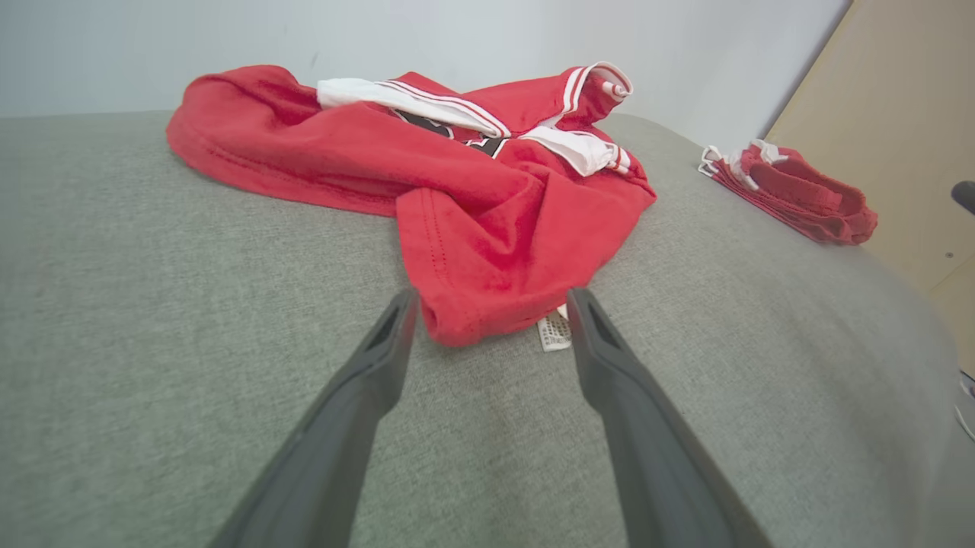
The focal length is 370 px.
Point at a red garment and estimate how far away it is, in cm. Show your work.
Position in the image: (817, 204)
Endpoints: (741, 157), (870, 235)
Span in the image = sqrt((870 - 741)^2 + (235 - 157)^2) = 151 px
True span: about 14.6 cm
Depth = focal length * true span / span in the image = 370 * 14.6 / 151 = 35.8 cm
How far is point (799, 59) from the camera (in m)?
0.953
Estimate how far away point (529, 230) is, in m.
0.201
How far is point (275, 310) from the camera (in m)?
0.146
